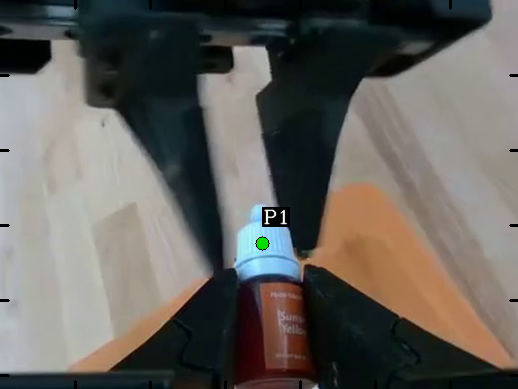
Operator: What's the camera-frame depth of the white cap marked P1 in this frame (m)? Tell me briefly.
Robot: Approximately 0.101m.
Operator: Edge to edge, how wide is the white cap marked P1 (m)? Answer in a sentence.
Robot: It's about 0.014m across.
